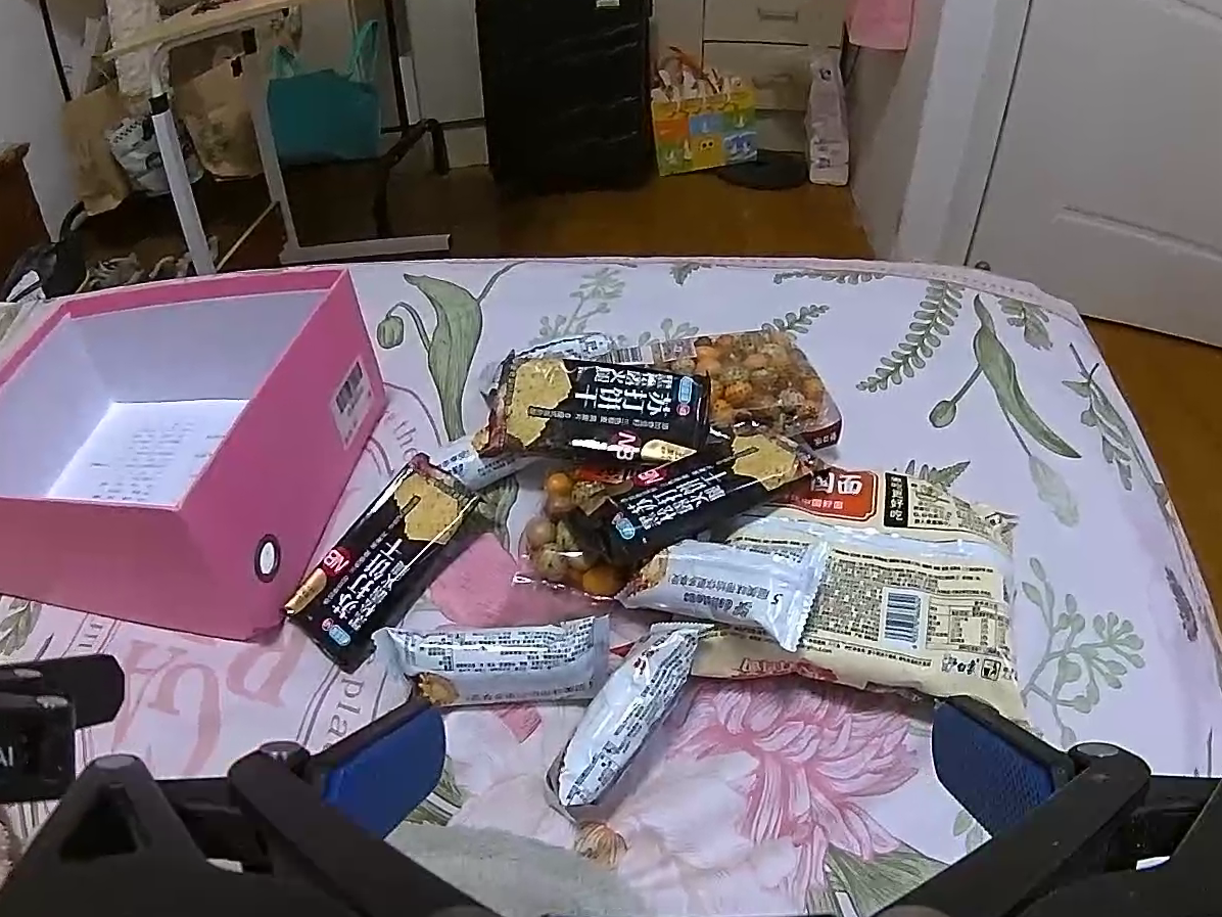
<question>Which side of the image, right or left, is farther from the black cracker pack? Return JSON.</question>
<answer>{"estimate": "right"}</answer>
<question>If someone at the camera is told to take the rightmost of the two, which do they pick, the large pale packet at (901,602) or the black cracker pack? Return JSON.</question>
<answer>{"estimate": "the large pale packet"}</answer>
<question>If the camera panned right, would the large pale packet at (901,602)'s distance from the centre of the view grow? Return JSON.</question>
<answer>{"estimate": "no"}</answer>
